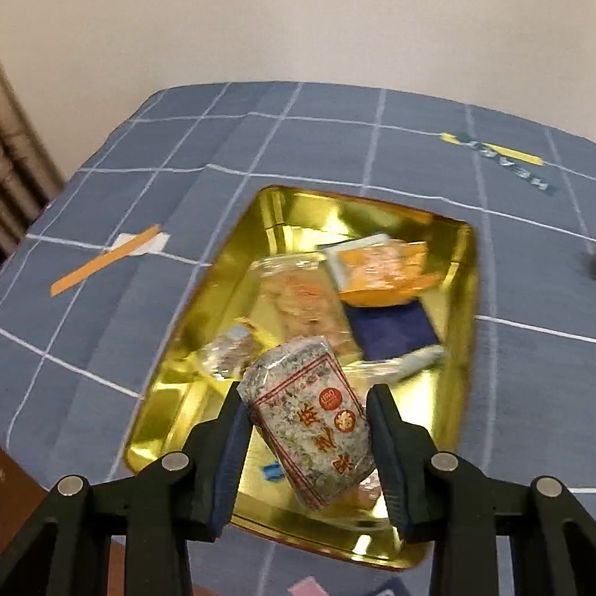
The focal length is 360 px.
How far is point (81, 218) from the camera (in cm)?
36.1
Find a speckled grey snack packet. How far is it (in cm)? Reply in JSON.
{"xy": [313, 419], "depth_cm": 11.4}
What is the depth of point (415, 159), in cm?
36.7
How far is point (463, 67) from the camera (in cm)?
39.4
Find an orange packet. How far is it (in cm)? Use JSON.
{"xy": [381, 270], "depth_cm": 23.4}
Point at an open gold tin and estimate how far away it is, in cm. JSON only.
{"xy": [467, 278], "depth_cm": 24.4}
